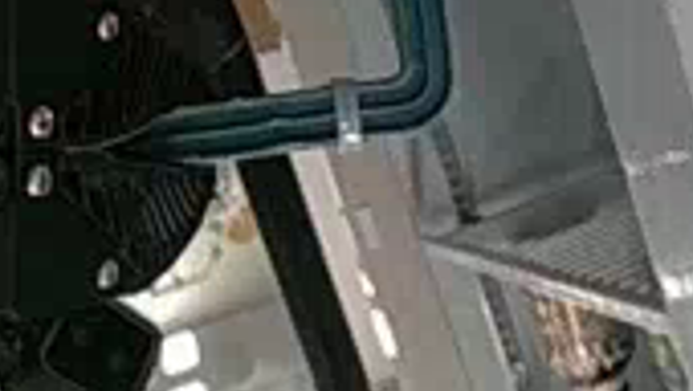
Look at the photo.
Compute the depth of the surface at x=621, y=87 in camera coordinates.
about 216 mm
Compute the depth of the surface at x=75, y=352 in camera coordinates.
about 362 mm
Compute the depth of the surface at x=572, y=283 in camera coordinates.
about 390 mm
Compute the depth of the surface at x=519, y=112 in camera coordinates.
about 719 mm
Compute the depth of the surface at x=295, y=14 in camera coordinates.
about 693 mm
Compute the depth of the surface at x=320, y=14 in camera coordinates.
about 695 mm
